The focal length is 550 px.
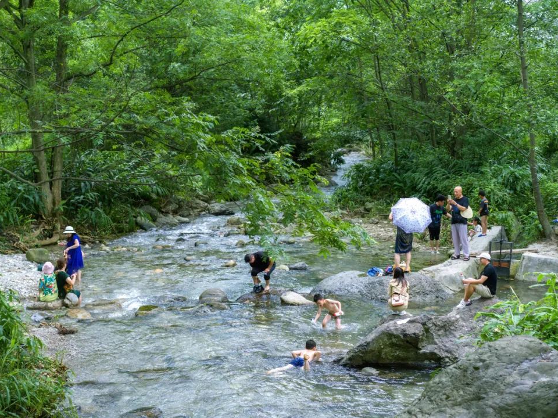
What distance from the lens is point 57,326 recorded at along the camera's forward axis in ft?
30.8

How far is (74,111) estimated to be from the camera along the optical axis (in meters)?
8.25

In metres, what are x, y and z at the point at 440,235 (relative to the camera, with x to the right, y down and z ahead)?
(5.13, 0.84, 17.35)

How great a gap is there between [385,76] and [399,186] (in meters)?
4.67

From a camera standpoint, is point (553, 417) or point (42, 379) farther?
point (42, 379)

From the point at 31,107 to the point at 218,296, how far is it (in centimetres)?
528

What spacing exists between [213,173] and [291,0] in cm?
2223

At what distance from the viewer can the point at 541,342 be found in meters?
4.54

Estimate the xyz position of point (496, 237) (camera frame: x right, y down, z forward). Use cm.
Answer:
(586, 76, 1468)

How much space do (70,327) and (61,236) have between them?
25.5ft

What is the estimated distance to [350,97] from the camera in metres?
22.9

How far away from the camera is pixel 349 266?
14.8 metres

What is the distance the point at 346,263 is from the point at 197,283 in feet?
14.2

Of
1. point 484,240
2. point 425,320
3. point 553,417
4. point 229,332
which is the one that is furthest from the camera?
point 484,240

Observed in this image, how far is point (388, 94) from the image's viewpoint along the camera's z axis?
69.9 ft

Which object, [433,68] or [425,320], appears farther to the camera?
[433,68]

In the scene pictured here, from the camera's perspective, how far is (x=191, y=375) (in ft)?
25.2

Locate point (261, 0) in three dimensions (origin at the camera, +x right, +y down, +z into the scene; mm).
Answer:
(-990, -11663, 30635)

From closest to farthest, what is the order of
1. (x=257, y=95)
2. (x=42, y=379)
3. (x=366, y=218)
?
(x=42, y=379) < (x=366, y=218) < (x=257, y=95)

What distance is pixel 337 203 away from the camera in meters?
22.5

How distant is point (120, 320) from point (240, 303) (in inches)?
97.8

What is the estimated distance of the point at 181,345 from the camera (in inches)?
351

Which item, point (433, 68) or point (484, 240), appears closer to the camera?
point (484, 240)
